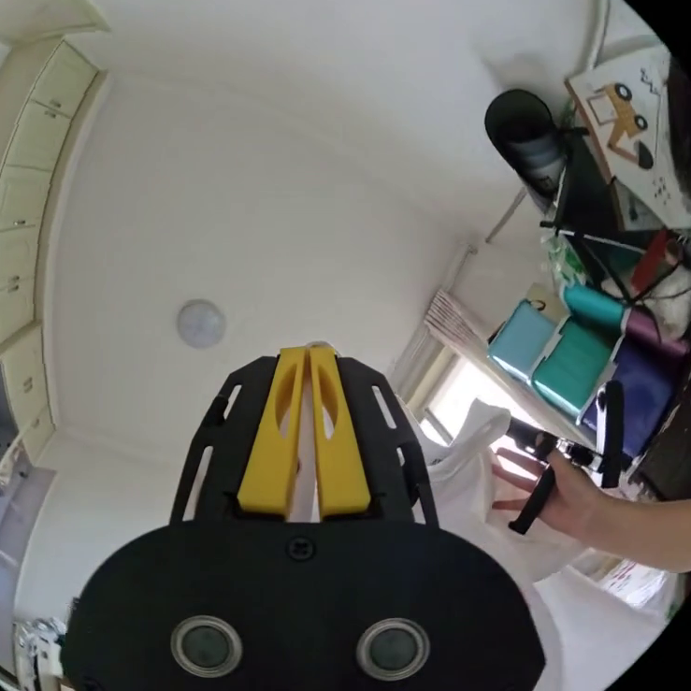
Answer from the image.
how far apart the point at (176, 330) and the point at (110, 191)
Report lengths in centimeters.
roughly 145.4 cm
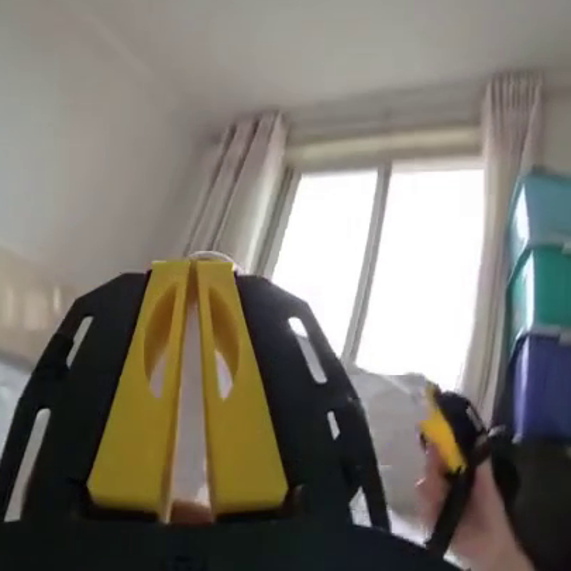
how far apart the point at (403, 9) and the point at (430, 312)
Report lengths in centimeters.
roughly 209.2 cm
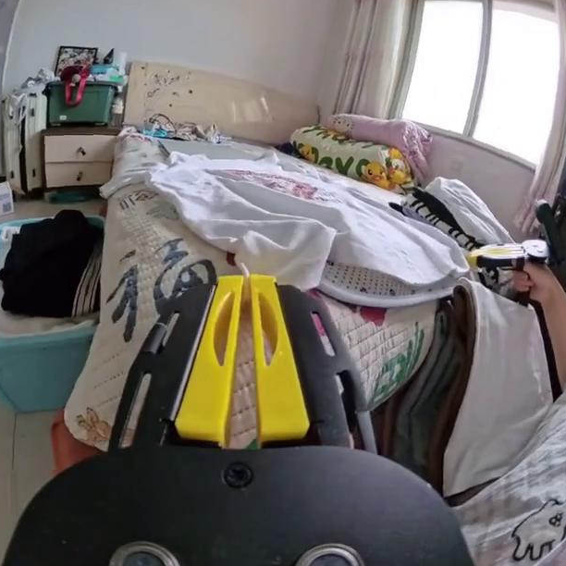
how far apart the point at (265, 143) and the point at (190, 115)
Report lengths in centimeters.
roughly 94.7 cm
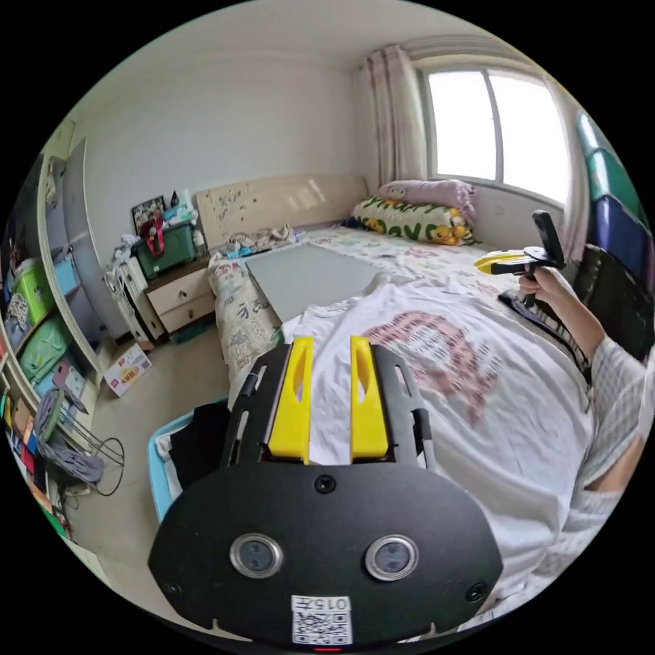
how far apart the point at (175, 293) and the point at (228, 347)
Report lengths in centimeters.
roughly 131.1 cm
